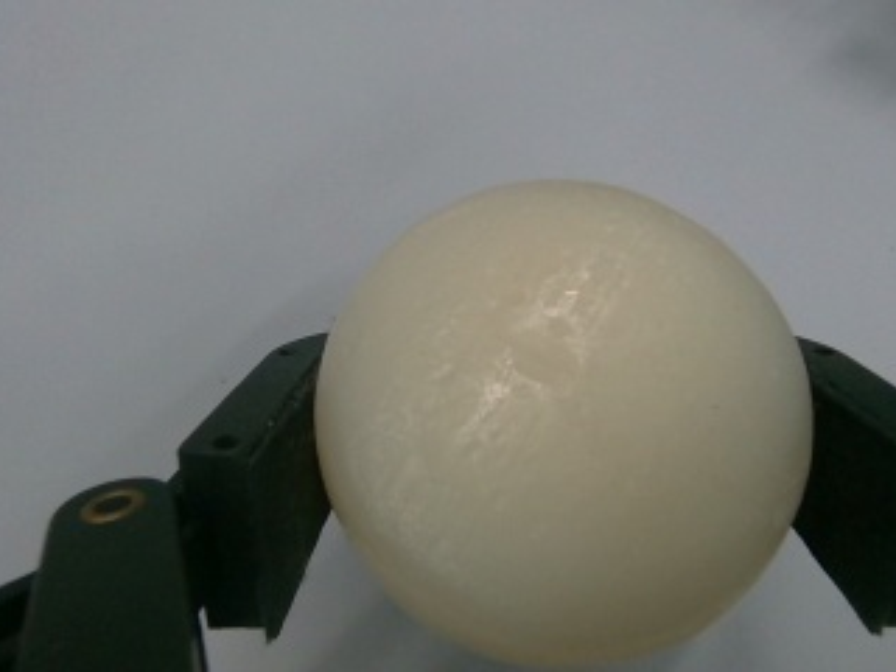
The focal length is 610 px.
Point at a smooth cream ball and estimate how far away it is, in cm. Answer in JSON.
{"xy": [564, 390], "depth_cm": 6.7}
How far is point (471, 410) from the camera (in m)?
0.07
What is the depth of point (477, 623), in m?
0.07
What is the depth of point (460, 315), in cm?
7.2
